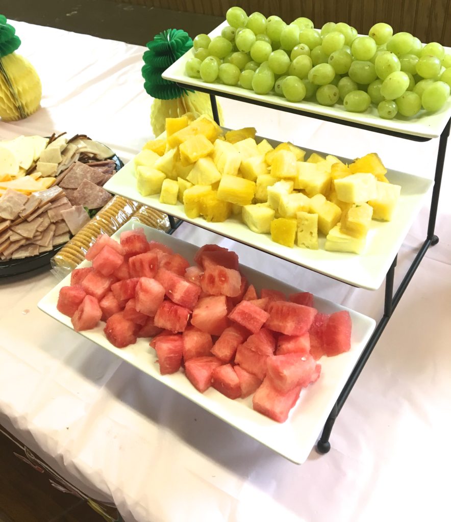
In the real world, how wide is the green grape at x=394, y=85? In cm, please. approx. 2.2 cm
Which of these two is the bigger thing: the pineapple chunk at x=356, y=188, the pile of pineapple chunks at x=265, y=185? the pile of pineapple chunks
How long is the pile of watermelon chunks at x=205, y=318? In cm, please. approx. 29.4 cm
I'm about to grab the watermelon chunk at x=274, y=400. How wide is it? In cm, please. approx. 4.1 cm
